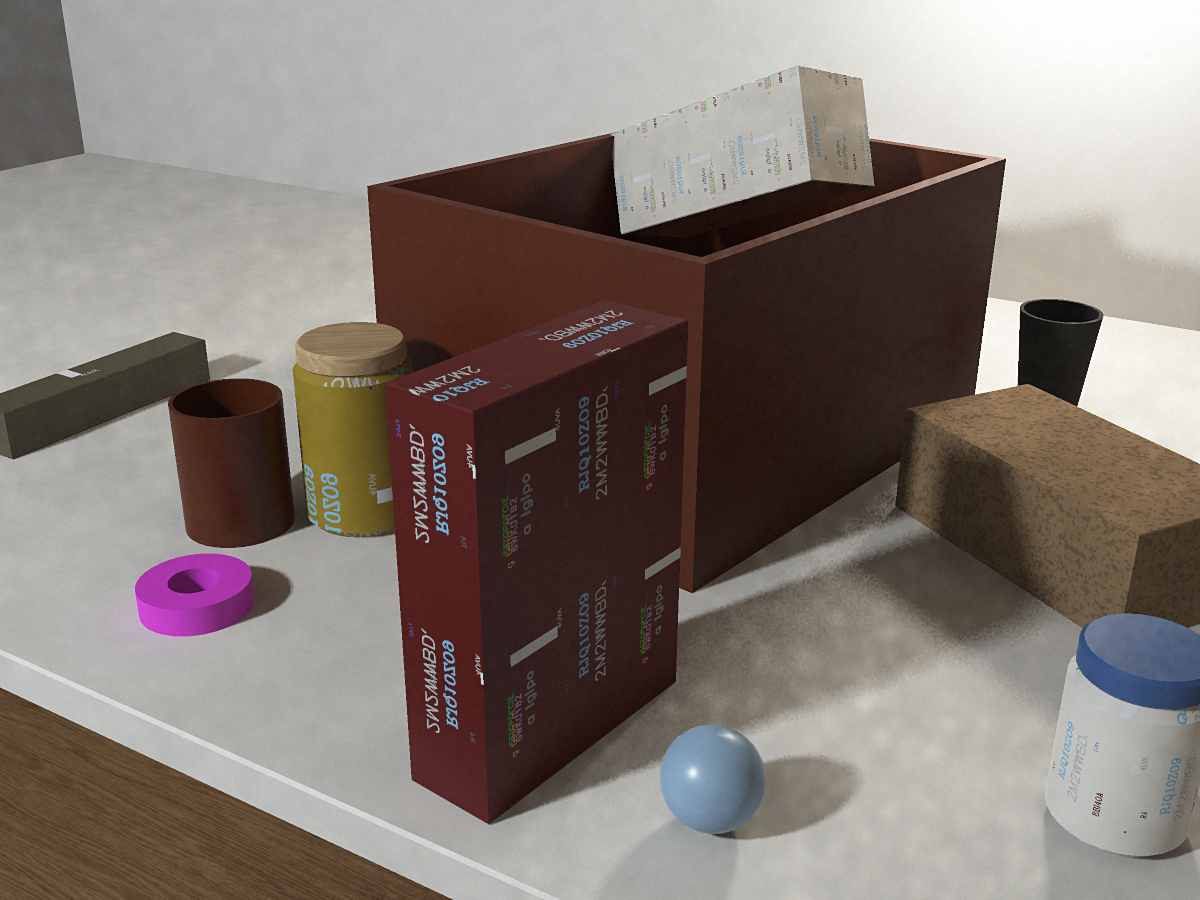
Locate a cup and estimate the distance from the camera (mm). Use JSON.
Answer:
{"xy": [1057, 345], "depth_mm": 1057}

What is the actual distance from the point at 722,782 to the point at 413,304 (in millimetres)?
463

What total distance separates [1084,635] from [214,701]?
1.524 ft

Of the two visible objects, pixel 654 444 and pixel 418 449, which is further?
pixel 654 444

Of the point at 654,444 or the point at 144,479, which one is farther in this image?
the point at 144,479

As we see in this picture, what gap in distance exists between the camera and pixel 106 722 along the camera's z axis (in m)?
0.744

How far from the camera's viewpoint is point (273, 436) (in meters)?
0.888

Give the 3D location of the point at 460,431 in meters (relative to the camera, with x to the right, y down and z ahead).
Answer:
(-0.060, -0.008, 0.559)

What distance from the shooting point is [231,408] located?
36.74 inches

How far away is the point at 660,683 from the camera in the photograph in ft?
2.425

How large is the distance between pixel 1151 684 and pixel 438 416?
33.8cm

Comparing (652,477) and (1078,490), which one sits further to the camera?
(1078,490)

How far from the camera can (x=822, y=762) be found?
2.255 feet

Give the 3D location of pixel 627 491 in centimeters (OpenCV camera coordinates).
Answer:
(1.4, 2.1, 66.0)

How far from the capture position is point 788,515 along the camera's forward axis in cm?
91.7

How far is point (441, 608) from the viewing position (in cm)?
60.8

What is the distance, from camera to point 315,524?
91.7cm

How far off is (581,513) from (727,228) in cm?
64.5
